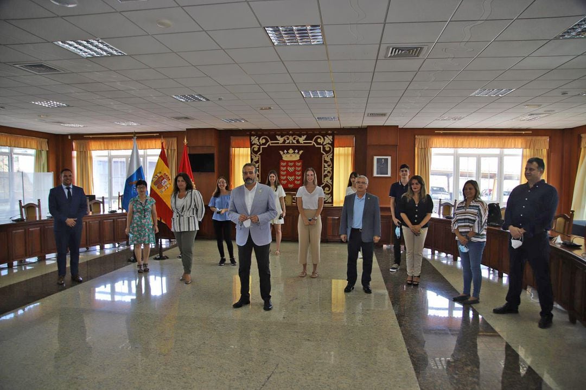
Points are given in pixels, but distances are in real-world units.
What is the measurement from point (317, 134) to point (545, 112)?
501cm

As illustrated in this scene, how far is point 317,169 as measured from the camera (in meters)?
9.63

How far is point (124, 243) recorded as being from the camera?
8.52 metres

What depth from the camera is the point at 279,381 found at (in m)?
2.53

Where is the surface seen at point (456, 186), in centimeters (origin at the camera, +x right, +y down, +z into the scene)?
(458, -23, 1006)

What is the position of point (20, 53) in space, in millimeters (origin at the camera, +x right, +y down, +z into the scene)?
(-3031, -1574, 3980)

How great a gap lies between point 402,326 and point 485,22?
2896mm

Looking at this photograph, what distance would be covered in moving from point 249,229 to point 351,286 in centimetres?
164

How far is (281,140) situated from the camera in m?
9.77

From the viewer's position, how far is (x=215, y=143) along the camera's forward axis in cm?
997

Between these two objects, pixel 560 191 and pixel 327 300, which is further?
pixel 560 191

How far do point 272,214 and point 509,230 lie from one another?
8.18 feet

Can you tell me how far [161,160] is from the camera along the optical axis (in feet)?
23.4

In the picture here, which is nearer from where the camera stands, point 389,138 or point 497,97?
point 497,97

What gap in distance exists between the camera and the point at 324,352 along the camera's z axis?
117 inches

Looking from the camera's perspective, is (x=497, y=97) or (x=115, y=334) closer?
(x=115, y=334)

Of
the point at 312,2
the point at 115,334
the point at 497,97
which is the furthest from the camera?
the point at 497,97

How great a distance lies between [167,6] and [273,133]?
6.94 meters

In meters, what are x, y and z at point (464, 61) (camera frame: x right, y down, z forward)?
(1.96, -1.53, 4.11)

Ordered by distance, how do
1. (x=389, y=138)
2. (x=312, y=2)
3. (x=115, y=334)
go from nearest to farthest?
(x=312, y=2), (x=115, y=334), (x=389, y=138)

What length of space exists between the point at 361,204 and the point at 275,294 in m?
1.56

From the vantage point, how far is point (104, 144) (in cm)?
1117

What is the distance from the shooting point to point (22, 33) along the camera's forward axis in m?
3.44
